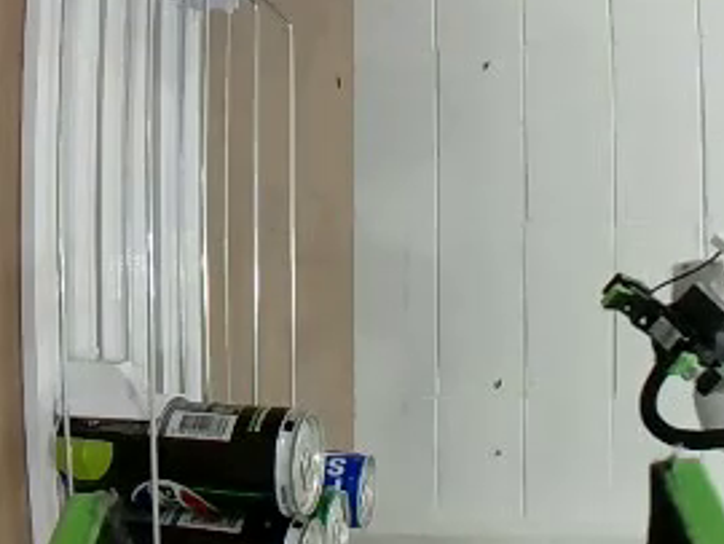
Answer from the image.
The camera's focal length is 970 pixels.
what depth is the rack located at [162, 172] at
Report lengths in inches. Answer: 25.0 in
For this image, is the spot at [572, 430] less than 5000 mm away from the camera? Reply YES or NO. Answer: YES
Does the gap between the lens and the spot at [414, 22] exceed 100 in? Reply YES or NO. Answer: NO
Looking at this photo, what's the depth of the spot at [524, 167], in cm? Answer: 212.6 cm
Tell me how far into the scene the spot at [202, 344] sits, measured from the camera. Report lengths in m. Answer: 0.705 m
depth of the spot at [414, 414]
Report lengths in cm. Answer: 219.4 cm
